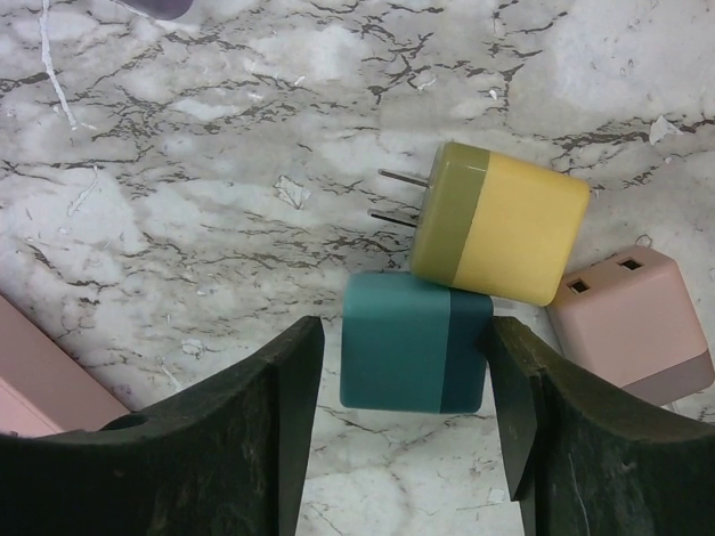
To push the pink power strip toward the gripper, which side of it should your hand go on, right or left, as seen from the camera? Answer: left
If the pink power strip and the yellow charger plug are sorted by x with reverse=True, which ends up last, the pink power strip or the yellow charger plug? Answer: the pink power strip
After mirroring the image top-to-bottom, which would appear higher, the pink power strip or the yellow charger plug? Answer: the pink power strip
